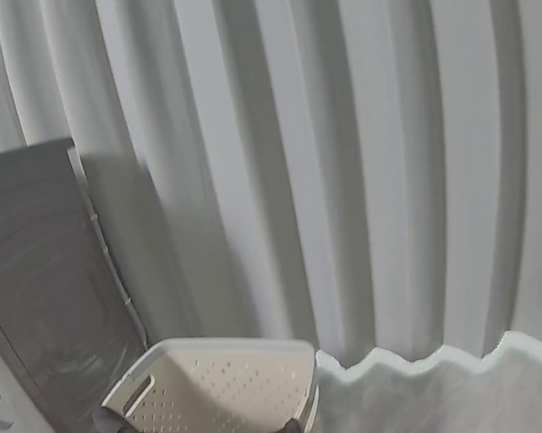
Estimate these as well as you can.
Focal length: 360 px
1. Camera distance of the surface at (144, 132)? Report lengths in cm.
It's about 92.7cm away.
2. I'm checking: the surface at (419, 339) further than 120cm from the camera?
No.
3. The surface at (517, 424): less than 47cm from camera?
No.
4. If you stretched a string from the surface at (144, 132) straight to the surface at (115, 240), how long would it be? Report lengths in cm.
Close to 32.8cm.
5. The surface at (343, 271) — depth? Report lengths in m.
0.926m, roughly.
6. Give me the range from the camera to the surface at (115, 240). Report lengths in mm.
1025mm or so.
